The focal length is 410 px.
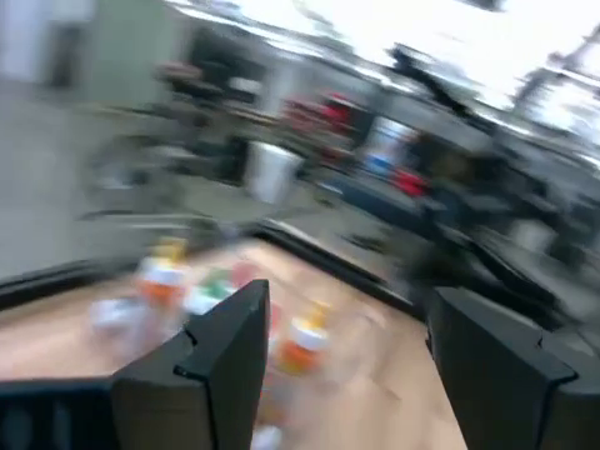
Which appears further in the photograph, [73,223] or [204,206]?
[204,206]

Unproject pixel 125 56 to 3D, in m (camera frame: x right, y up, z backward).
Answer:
(-1.460, 1.410, -3.445)

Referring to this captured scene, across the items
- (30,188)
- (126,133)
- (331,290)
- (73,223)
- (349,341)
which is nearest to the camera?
(349,341)

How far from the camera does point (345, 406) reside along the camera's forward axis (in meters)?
0.386

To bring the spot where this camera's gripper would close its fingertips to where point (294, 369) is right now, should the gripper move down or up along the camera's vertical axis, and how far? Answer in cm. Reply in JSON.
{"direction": "down", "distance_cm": 10.7}

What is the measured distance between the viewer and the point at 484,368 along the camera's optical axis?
0.077m

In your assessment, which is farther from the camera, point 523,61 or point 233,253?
point 523,61

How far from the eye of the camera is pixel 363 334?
52.5 centimetres

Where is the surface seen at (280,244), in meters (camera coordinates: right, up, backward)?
(-0.034, -0.034, -0.717)

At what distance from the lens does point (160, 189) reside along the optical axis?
2691 mm

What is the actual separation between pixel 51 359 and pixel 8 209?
213.2 centimetres

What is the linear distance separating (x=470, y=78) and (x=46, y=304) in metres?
3.359

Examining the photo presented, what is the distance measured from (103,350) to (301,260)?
37.6 centimetres

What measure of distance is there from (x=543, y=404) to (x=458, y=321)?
0.027 m

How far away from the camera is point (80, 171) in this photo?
2.725 m

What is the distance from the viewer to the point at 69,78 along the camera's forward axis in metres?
3.491

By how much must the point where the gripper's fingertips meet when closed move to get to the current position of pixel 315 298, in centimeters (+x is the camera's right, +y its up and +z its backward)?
(0.8, -8.4, -46.6)

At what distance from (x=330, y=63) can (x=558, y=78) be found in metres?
1.709

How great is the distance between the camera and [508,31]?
9.720 ft

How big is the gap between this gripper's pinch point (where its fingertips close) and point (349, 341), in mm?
411

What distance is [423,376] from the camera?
0.479 m

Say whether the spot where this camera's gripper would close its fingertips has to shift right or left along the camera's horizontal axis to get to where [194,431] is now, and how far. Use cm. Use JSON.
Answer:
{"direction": "left", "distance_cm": 2.9}

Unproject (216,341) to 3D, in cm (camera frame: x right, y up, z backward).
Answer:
(-1.4, -2.0, -7.0)

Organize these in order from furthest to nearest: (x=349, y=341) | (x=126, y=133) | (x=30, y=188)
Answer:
(x=126, y=133) > (x=30, y=188) > (x=349, y=341)

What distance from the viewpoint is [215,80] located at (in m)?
3.245

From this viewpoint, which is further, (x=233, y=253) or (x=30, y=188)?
(x=30, y=188)

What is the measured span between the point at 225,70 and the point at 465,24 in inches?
74.10
